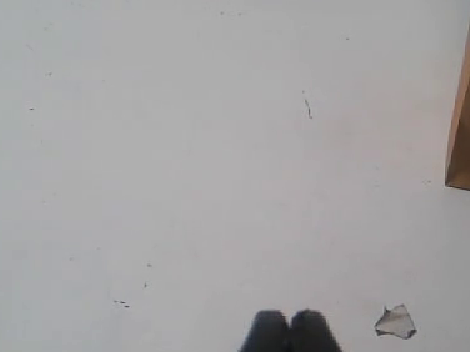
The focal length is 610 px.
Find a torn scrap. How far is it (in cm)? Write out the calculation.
Location: (395, 322)
Endpoints: (376, 322), (413, 322)
Apparent size = 413 − 376 = 37 px
Actual size ≈ 1.9 cm
Depth = focal length × actual size ÷ apparent size = 610 × 1.9 ÷ 37 = 31.3 cm
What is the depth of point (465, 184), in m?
0.42
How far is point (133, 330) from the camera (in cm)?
31.0
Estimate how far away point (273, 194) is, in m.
0.40
